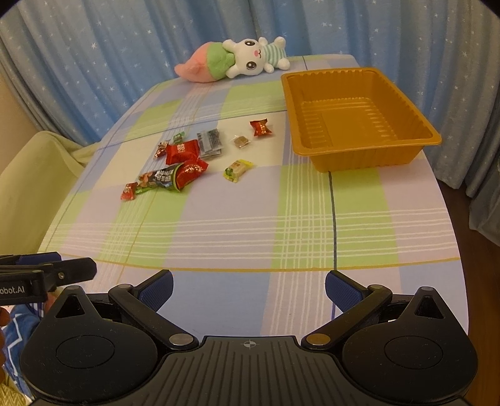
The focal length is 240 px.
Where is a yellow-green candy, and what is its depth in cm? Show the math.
Position in the image: (237, 169)
Edge pixels: (227, 179), (246, 161)
Span in pixels = √((246 - 227)² + (179 - 161)²) = 26 px
Actual span ≈ 4.2 cm
Depth = focal length · actual span / span in pixels = 240 · 4.2 / 26 = 38.8 cm
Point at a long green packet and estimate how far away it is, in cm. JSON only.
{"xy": [159, 181], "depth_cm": 37.7}
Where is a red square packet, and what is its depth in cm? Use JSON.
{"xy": [182, 151], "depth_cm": 41.2}
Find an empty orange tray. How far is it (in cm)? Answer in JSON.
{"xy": [369, 159], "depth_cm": 28.7}
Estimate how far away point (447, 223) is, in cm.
22.5
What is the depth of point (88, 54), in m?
0.711
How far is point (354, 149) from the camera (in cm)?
25.5
